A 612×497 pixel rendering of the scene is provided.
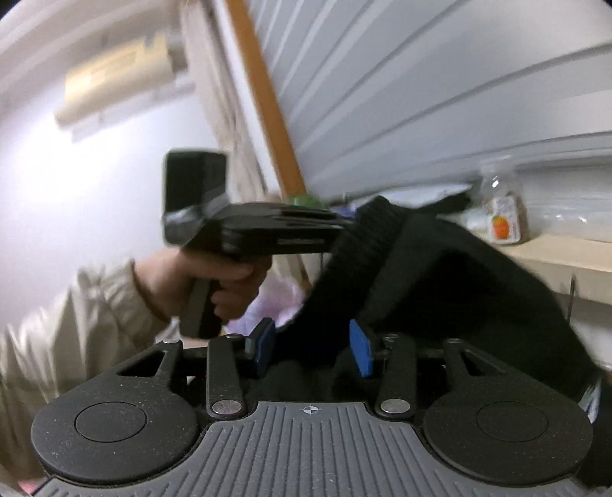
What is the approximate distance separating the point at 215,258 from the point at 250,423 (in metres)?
0.190

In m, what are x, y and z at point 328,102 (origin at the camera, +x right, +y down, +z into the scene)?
(0.041, -0.359, 0.613)

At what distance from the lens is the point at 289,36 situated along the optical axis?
634 millimetres

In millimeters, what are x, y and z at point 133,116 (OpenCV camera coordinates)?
(-1015, -782, 1273)

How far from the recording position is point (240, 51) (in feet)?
2.822

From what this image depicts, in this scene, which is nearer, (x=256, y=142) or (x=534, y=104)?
(x=534, y=104)

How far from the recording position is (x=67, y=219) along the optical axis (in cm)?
123.8

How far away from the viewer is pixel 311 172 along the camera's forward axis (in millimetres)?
881

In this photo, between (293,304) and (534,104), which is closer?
(534,104)

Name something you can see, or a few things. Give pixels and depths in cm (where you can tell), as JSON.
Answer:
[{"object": "orange label", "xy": [505, 218], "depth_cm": 21.1}, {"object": "pale shelf", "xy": [574, 256]}]

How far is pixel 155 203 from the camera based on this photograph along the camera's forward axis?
54.46 inches

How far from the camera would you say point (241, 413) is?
0.176 feet

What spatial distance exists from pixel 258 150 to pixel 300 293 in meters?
0.971

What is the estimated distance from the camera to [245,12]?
0.814 metres

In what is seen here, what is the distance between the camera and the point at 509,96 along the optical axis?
0.751ft

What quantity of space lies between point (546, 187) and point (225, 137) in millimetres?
1299

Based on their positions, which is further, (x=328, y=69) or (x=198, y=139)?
(x=198, y=139)

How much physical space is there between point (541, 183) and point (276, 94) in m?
0.901
